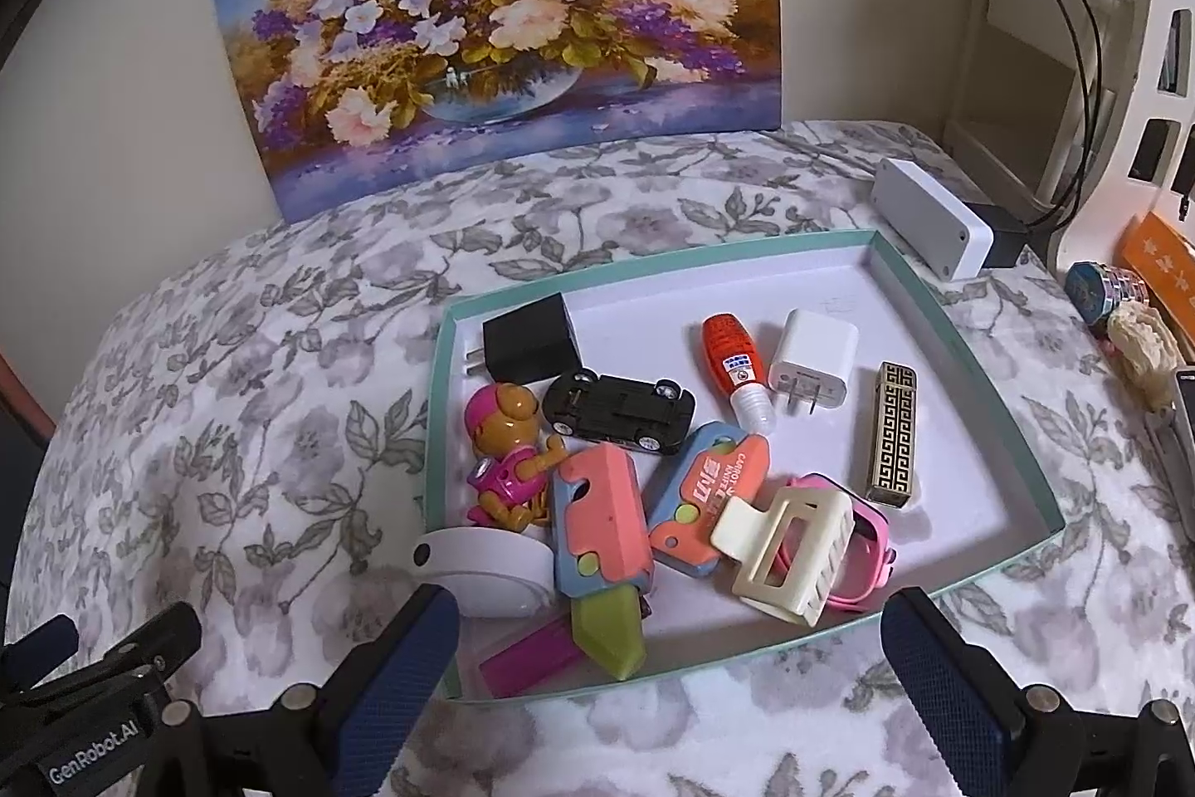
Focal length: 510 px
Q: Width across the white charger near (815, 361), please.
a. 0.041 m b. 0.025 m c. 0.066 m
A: a. 0.041 m
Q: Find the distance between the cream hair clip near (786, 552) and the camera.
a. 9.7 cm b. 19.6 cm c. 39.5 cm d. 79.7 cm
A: b. 19.6 cm
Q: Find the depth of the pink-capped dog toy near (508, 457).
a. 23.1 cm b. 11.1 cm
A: a. 23.1 cm
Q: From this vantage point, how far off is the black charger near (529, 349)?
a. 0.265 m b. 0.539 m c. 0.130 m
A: a. 0.265 m
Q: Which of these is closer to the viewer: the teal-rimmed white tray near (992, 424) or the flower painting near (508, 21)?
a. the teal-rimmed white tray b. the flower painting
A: a. the teal-rimmed white tray
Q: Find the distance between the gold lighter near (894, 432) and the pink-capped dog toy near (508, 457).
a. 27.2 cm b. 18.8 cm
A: b. 18.8 cm
